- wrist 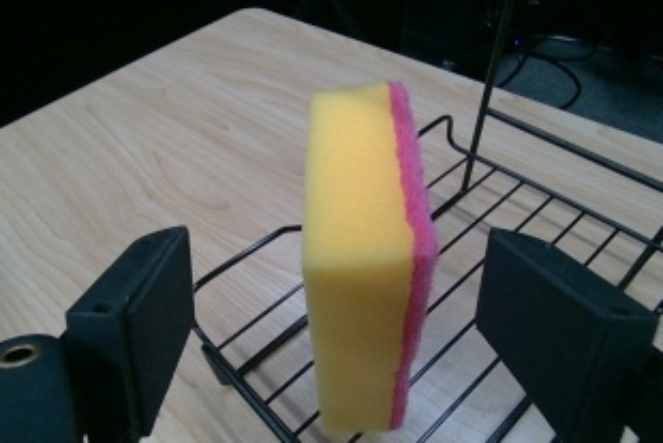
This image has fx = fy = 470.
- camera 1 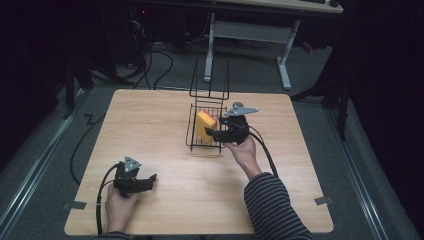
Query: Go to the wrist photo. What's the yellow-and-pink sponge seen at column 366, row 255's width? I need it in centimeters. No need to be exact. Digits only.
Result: 3
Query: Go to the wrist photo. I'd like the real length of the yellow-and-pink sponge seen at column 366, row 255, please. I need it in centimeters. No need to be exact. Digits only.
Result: 12
